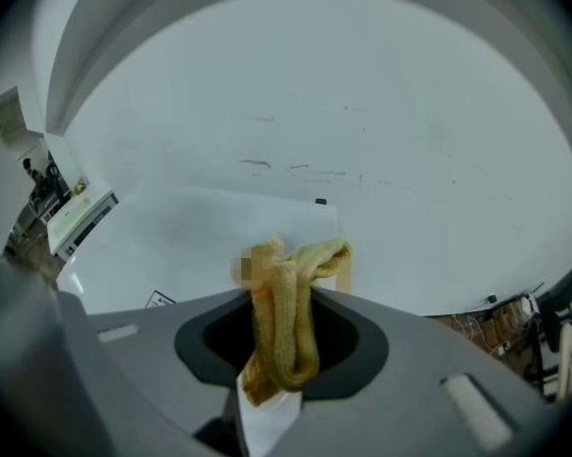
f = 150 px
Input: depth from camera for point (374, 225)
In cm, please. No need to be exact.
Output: 36
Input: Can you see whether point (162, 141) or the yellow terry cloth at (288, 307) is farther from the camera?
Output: point (162, 141)
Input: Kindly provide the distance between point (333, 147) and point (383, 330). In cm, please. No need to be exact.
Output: 29
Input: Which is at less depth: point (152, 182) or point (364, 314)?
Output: point (364, 314)
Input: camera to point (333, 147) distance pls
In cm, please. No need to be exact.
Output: 26
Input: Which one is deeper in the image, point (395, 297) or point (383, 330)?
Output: point (395, 297)
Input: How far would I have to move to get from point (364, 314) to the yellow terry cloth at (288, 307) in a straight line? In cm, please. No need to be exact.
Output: 4
